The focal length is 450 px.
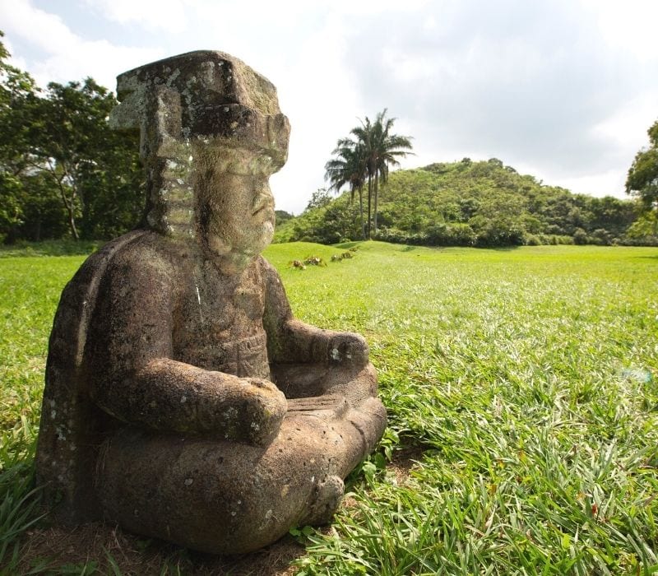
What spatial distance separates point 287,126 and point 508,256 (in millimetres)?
23189

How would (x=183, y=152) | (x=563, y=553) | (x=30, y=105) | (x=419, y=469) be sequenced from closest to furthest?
1. (x=563, y=553)
2. (x=183, y=152)
3. (x=419, y=469)
4. (x=30, y=105)

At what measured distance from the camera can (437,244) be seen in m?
31.0

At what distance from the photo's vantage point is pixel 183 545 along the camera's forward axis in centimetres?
161

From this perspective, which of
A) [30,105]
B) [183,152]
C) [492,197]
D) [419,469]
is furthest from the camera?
[492,197]

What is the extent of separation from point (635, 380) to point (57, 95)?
19.3 meters

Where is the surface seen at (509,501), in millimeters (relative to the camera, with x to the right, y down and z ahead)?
(743, 879, 1836)

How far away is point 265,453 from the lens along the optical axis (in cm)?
153

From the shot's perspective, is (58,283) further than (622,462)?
Yes

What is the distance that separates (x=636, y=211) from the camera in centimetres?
2231

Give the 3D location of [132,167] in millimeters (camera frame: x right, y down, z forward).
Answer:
(-7950, -4863, 18000)

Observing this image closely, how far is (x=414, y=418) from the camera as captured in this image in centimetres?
268

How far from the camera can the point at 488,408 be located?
9.36 ft

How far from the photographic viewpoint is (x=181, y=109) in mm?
1808

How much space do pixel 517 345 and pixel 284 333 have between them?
2825 mm

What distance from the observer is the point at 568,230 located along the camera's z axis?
127 ft

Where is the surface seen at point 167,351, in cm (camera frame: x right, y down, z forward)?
(-62, 24, 171)

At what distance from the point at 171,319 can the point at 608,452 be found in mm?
2136

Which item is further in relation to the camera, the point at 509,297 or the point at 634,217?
the point at 634,217

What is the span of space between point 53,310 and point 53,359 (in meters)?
5.03

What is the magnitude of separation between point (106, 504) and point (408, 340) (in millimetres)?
3489

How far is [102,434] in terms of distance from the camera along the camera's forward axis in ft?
5.92

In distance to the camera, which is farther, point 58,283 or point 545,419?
point 58,283
